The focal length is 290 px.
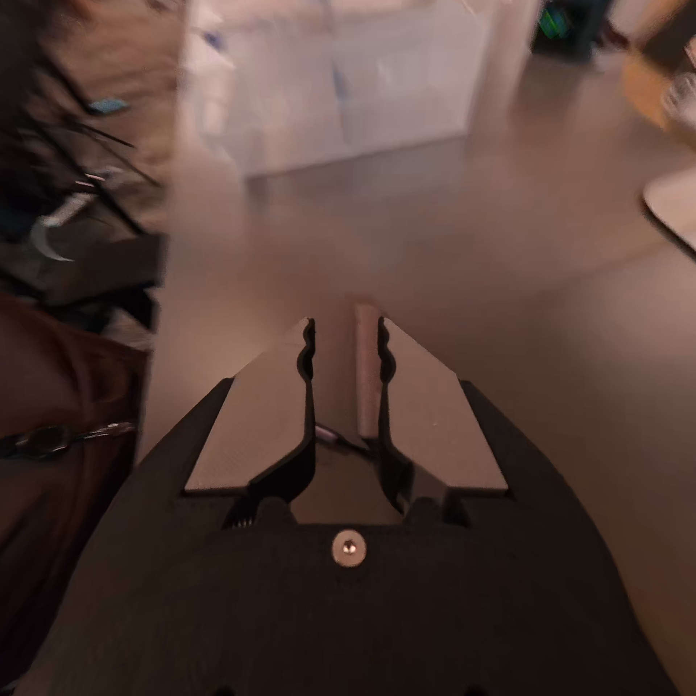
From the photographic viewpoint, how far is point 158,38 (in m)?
2.797

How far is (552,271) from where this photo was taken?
240mm

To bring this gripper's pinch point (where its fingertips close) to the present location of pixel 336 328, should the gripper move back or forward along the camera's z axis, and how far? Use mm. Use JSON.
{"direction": "forward", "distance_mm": 93}

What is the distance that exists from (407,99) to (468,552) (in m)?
0.383

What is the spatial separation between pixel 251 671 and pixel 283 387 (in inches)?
2.41

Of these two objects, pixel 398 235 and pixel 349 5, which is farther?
pixel 349 5

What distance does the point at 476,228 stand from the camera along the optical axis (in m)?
0.271

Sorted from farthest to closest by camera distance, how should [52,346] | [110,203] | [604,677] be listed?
[110,203]
[52,346]
[604,677]

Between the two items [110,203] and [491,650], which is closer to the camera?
[491,650]

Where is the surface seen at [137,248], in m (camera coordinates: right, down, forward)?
(-0.315, -0.149, 0.437)

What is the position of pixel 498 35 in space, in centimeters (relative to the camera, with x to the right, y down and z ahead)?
(21.7, -45.0, 42.0)

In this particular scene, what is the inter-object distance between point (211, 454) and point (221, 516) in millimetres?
16

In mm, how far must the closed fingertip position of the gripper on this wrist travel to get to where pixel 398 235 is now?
167

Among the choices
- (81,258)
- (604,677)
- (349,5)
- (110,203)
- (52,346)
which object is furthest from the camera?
(110,203)

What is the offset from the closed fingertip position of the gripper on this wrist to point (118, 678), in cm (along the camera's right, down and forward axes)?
(-2.9, 5.6, -11.6)

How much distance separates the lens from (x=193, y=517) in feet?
0.189

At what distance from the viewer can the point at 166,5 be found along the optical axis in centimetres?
311.6

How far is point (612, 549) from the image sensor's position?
0.520ft

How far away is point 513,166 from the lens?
11.79 inches

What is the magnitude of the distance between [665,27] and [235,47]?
471 millimetres

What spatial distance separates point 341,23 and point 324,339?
1.339 ft

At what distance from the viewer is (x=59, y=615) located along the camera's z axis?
4.5 centimetres

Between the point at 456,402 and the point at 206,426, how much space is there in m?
0.070

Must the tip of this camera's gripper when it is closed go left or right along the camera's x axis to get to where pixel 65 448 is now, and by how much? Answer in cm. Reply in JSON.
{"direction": "left", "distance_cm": 24.4}

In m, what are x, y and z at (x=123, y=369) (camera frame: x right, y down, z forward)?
(-0.256, 0.024, 0.333)

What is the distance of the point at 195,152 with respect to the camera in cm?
40.0

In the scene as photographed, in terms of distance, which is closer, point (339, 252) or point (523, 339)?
point (523, 339)
